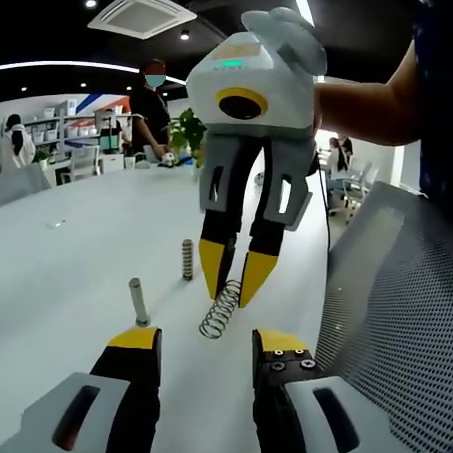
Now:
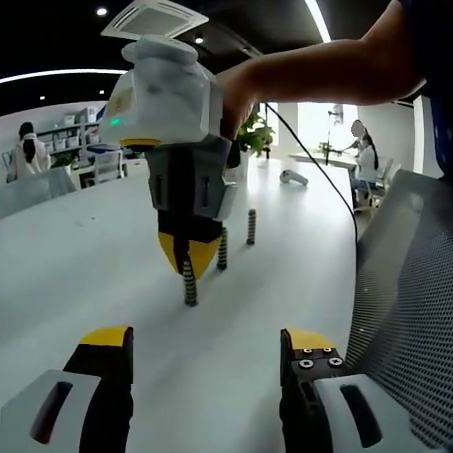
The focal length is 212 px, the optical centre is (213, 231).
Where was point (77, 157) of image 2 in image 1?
[55, 151]
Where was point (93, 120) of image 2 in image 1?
[72, 113]
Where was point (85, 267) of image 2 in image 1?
[53, 275]
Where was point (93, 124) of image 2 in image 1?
[72, 117]
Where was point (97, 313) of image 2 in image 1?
[64, 326]
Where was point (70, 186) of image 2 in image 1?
[44, 182]
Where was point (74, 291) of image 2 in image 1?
[43, 302]
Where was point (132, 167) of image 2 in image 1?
[108, 163]
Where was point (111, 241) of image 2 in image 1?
[79, 247]
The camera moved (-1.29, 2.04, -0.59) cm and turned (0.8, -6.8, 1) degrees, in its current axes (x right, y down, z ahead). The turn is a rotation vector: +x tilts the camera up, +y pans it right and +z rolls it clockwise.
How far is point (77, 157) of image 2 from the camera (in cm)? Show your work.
In image 1: (55, 151)
Lens distortion: too large to triangulate
Estimated depth: about 347.7 cm
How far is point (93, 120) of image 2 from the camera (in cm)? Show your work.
In image 1: (72, 113)
Lens distortion: too large to triangulate
Estimated depth: about 358.1 cm
